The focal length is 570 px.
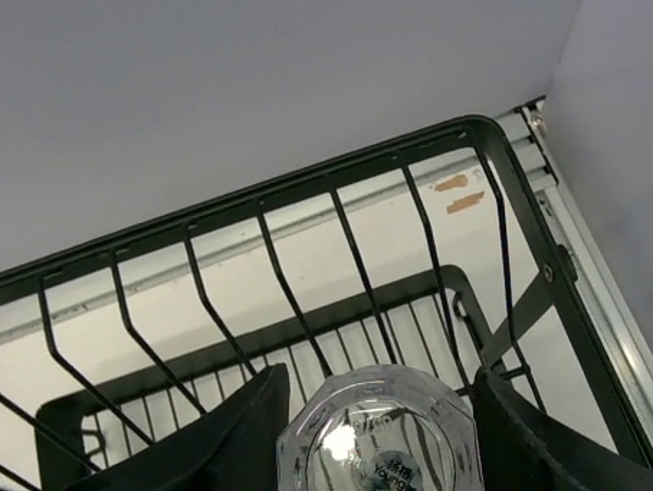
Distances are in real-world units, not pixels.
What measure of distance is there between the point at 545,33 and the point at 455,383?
248 mm

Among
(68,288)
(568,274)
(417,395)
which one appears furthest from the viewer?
(68,288)

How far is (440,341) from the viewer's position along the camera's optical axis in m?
0.387

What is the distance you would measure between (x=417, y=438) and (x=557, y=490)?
0.067 meters

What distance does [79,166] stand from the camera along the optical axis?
0.360m

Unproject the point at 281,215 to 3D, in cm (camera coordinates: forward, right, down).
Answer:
(44.8, -3.4, -2.3)

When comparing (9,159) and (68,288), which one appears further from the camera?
(68,288)

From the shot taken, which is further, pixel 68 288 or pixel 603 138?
pixel 68 288

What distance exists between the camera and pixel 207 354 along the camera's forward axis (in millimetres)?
366

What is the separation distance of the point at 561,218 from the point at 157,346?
1.065 feet

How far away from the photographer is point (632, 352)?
39.5 centimetres

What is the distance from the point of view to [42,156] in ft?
1.126

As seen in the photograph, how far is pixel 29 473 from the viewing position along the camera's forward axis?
0.411 metres

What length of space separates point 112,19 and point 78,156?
4.03 inches

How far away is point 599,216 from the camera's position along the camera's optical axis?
1.407 feet

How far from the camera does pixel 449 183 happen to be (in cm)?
43.4

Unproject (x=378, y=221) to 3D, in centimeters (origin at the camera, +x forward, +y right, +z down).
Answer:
(43.3, 4.1, -1.8)

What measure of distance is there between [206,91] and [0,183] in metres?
0.133

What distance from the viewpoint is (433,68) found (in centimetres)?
38.3

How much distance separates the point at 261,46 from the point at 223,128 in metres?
0.067

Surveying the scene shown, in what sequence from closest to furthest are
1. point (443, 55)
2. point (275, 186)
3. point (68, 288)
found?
1. point (275, 186)
2. point (443, 55)
3. point (68, 288)

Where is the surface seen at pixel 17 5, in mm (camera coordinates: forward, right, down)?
(258, -128, -100)
